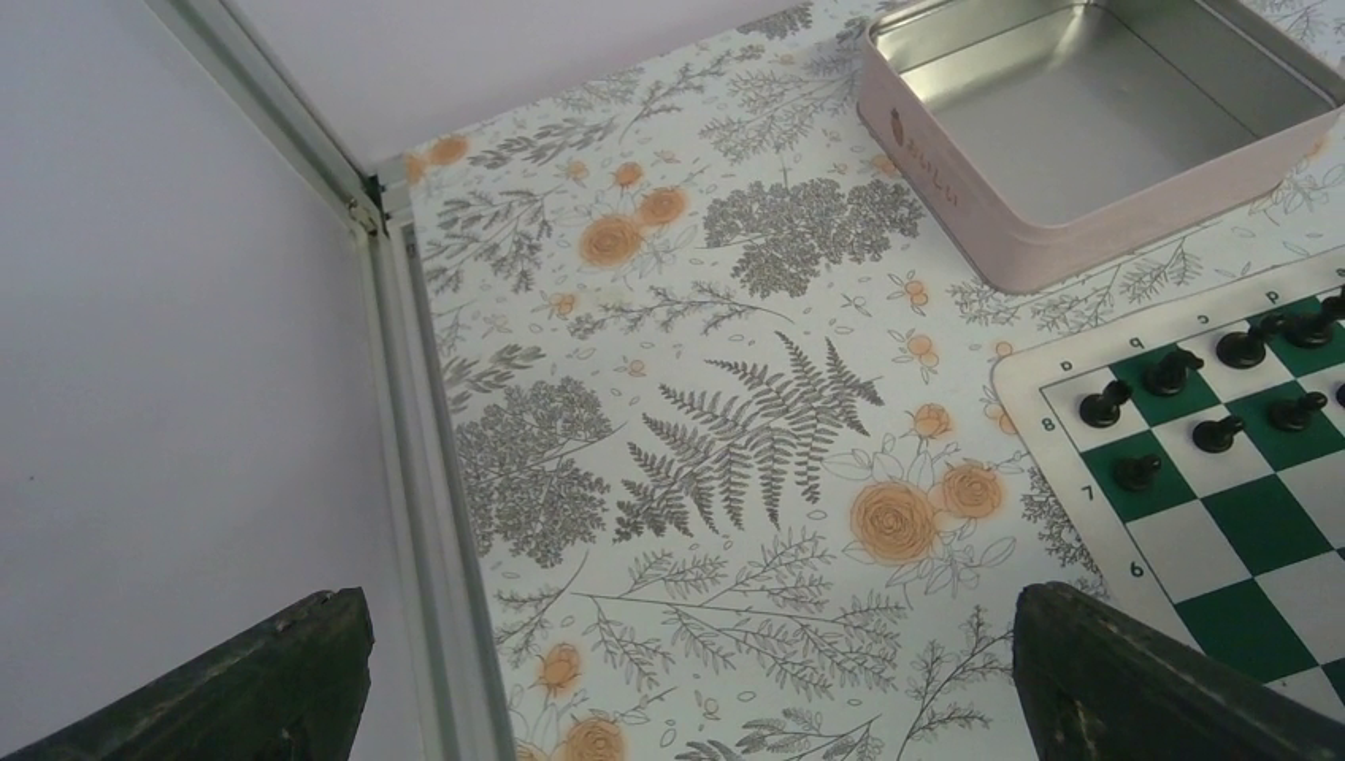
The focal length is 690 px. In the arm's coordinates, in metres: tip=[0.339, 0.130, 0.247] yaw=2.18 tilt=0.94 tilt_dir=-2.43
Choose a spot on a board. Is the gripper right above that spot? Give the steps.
Board: pixel (1217, 547)
Spot straight below the gripper: (770, 707)
Gap right in the picture ≈ 0.201 m
Gap up in the picture ≈ 0.060 m
Picture right, in the arm's axes = (cos(yaw), sin(yaw)) = (cos(2.18), sin(2.18)) = (-0.572, 0.820)
Picture up, in the arm's axes = (-sin(yaw), cos(yaw)) = (-0.820, -0.572)
Move = gap right × picture right + gap up × picture up = 0.201 × (-0.572, 0.820) + 0.060 × (-0.820, -0.572) = (-0.164, 0.131) m
Target = tip + move = (0.339, 0.130) + (-0.164, 0.131) = (0.175, 0.261) m
Length of the move = √((-0.164)² + 0.131²) = 0.210 m
Lined up (within 0.02 m)? 0.210 ≥ 0.02, so no
